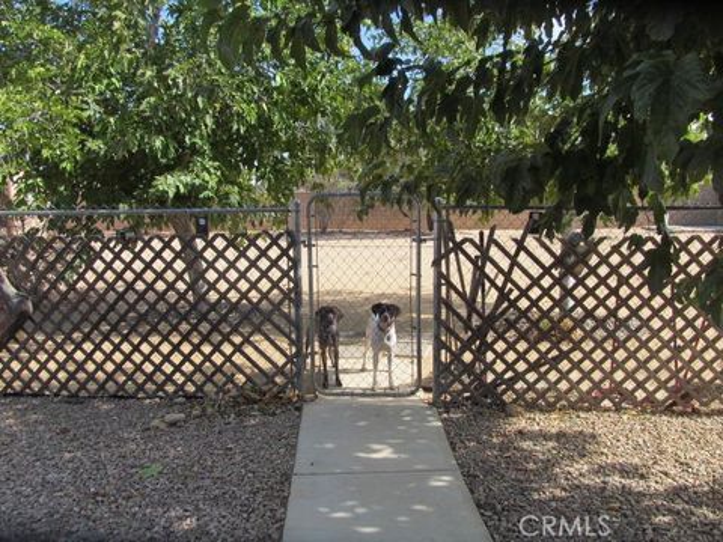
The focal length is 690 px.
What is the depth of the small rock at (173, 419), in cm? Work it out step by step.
Endpoints: (161, 420), (185, 418)
Real span ≈ 18.0 cm
Span in the image = √((185 − 161)² + (420 − 418)²) = 24 px
Distance from the camera = focal length × real span / span in the image = 690 × 18.0 / 24 = 517.5 cm
